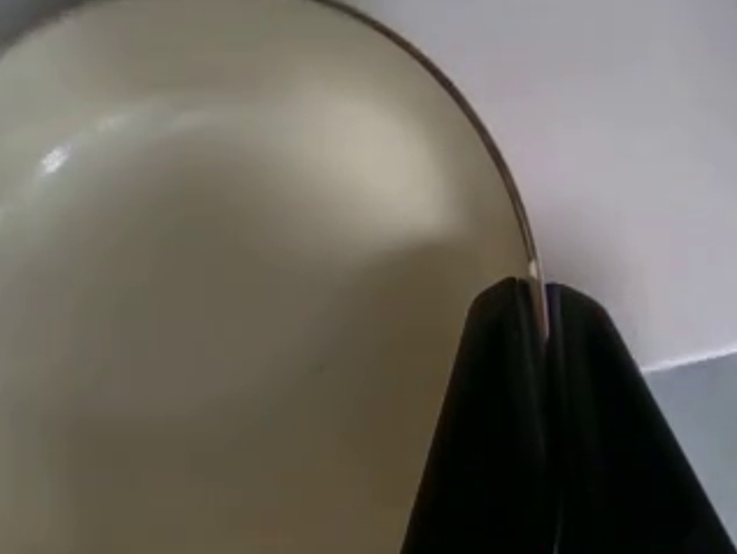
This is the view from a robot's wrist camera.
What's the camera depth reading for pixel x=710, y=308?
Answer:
0.184 m.
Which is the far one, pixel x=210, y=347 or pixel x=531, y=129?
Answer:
Pixel x=531, y=129.
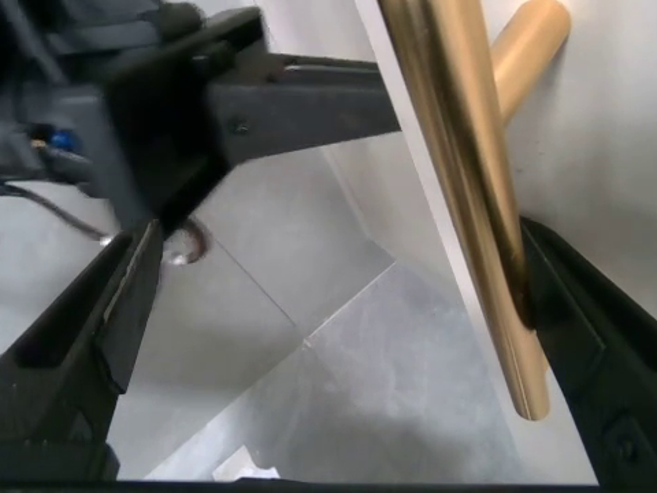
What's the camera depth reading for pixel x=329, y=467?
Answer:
0.747 m.
